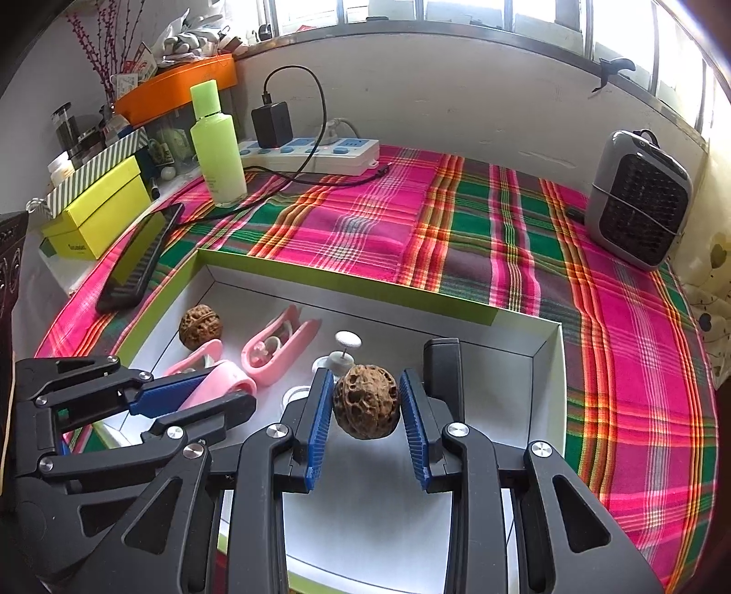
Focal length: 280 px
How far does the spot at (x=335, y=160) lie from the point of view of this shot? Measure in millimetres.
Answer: Maybe 300 millimetres.
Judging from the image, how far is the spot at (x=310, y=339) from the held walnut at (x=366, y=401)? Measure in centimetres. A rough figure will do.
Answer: I'd say 7 centimetres.
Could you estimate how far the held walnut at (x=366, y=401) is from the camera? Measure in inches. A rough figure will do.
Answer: Estimated at 4 inches.
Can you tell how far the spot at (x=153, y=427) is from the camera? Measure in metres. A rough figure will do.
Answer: 0.08 metres from the camera.
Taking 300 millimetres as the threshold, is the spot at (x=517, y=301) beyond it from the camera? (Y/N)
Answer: N
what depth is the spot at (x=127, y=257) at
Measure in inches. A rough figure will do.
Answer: It's roughly 9 inches from the lens.
